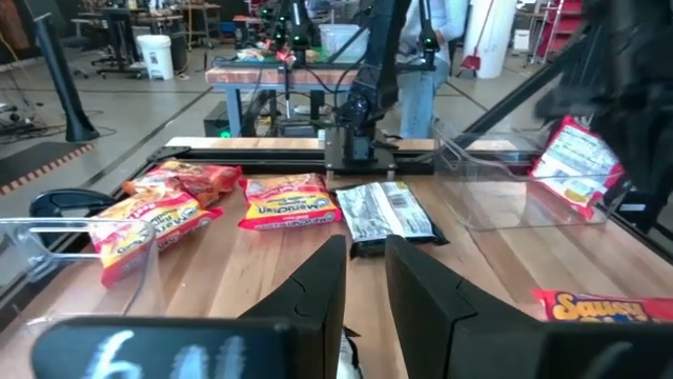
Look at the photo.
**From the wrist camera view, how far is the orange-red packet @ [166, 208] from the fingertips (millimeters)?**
384 millimeters.

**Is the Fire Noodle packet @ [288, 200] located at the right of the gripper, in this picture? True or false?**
False.

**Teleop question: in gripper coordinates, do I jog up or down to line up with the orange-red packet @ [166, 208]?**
Down.

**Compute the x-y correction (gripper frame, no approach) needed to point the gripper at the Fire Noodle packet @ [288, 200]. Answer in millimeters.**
Left by 82 millimeters and down by 118 millimeters.

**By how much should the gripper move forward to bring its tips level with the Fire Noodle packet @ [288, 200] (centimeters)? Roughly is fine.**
35 centimeters.

